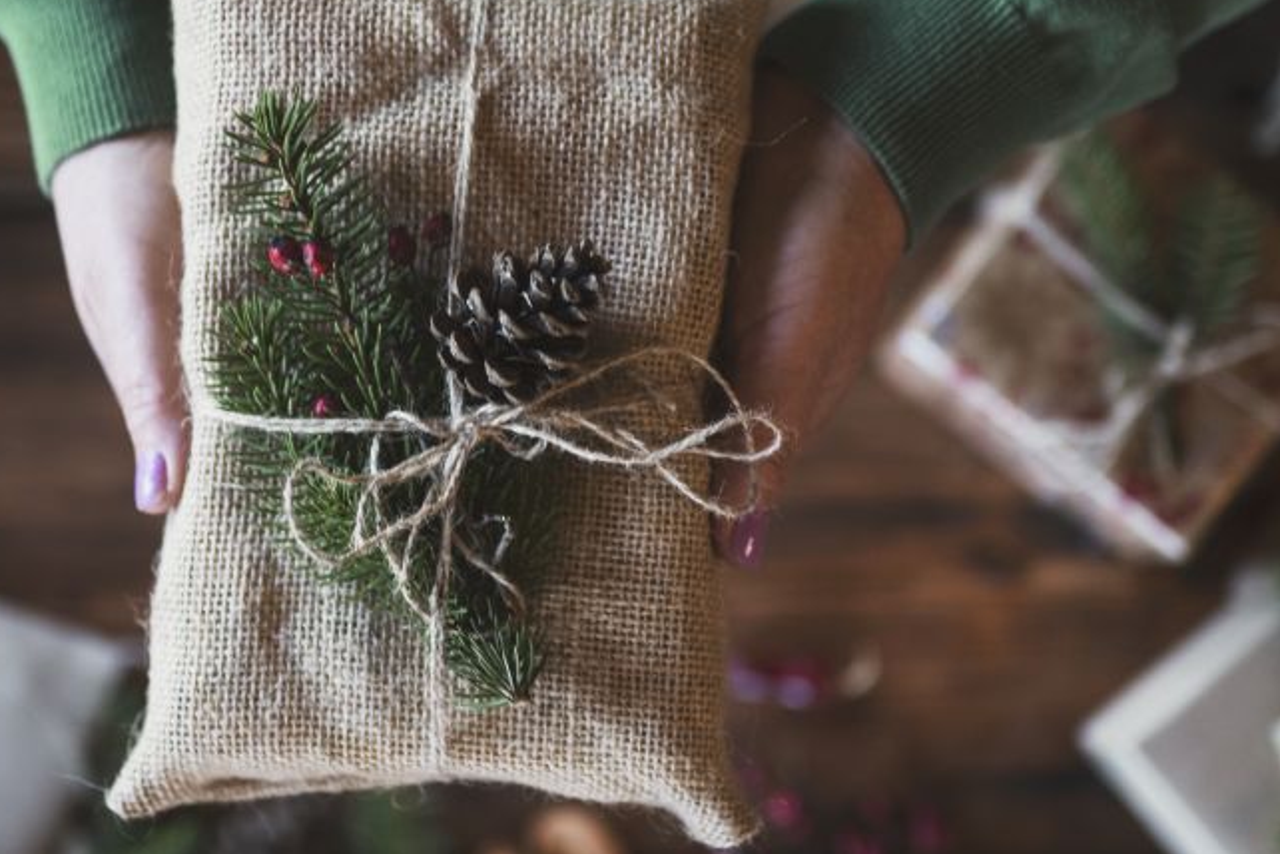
Question: Find the distance between the twine bow at 493,431 and the camera.
Answer: 65.5 cm

Question: How far back from the lens is the pinecone at 519,322?
Answer: 65.0 cm

Question: What is the length of the pine sprig at 353,370 at its widest or tallest, whichever is longer?
Answer: 18.8 cm

